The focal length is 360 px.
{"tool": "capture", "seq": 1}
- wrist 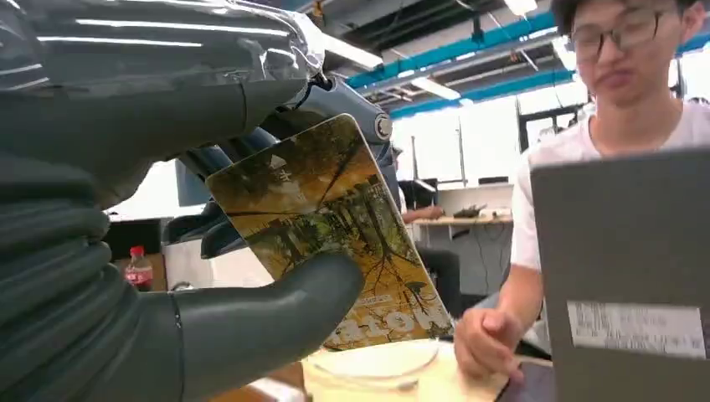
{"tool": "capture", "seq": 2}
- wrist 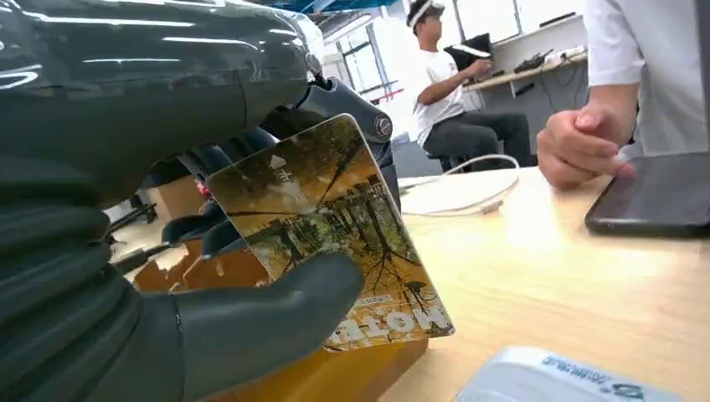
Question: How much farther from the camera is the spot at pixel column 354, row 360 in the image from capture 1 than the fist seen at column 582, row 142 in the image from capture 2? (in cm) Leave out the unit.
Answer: 16.2

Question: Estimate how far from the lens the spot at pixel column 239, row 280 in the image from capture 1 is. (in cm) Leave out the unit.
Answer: 59.0

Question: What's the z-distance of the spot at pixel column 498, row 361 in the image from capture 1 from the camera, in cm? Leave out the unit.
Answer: 37.6

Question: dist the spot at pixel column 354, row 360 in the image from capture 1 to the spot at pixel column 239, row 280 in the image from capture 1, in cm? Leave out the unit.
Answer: 23.8

